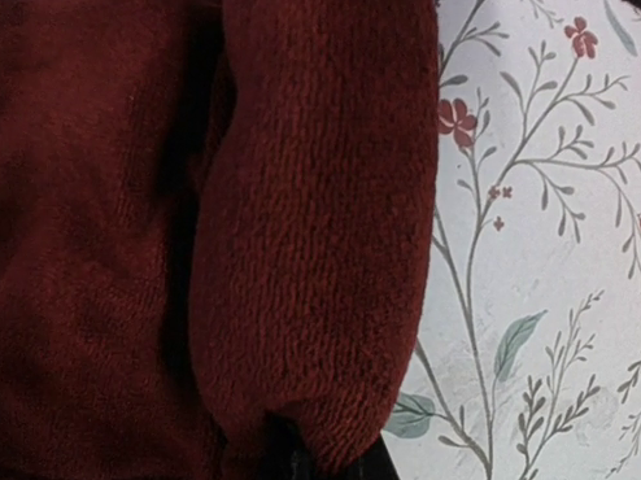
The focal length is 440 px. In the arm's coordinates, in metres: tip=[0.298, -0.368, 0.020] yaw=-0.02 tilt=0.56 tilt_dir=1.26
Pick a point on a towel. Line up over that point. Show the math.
Towel: at (177, 188)
Spot straight below the gripper: (328, 432)
Offset right in the image ~ -0.034 m
Offset up in the image ~ 0.057 m
Image right, in the arm's axes = (cos(yaw), sin(yaw)) = (cos(-0.02), sin(-0.02)) = (1.000, -0.020)
Image up, in the arm's axes = (-sin(yaw), cos(yaw)) = (0.020, 1.000)
Move = offset right * image right + offset up * image up = -0.034 * (1.000, -0.020) + 0.057 * (0.020, 1.000) = (-0.033, 0.058) m
Target = tip + move = (0.298, -0.368) + (-0.033, 0.058) = (0.265, -0.310) m
Length of the move = sqrt((-0.033)**2 + 0.058**2) = 0.067 m
Lined up already (within 0.02 m)? 0.067 >= 0.02, so no
